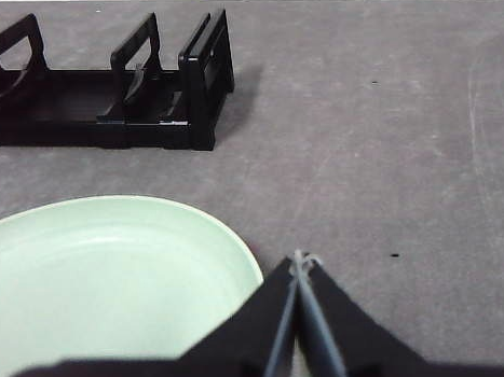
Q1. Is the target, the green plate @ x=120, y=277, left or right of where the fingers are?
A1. Left.

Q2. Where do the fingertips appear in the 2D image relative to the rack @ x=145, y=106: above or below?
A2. Below.

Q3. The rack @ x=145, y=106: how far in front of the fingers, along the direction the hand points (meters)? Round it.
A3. 0.32 meters.

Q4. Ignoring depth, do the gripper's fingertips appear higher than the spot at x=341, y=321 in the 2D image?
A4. Yes.

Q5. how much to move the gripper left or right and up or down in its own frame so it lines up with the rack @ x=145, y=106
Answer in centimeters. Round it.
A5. 14 centimeters left, then 3 centimeters down.

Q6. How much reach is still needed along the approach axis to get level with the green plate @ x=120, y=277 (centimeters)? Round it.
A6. 13 centimeters.

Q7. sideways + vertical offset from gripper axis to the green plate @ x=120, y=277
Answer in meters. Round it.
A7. 0.11 meters left, then 0.09 meters down.

